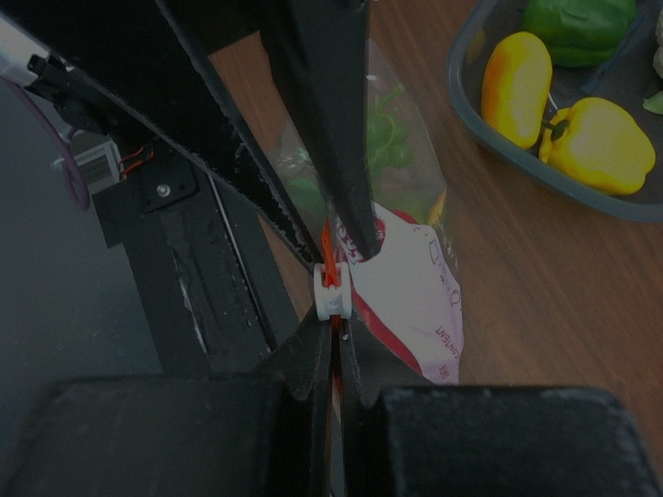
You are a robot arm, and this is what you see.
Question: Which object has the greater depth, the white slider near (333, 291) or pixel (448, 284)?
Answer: pixel (448, 284)

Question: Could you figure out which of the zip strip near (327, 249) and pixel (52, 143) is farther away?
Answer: pixel (52, 143)

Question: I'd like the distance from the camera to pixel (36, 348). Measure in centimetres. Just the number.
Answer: 42.7

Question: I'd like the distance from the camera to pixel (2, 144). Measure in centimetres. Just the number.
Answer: 47.4

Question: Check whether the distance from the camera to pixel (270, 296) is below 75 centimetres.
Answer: yes

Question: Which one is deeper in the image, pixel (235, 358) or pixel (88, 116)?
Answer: pixel (235, 358)

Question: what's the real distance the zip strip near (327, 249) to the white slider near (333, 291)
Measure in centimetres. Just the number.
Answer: 1.3

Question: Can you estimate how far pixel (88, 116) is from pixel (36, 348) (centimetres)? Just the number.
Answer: 25.7

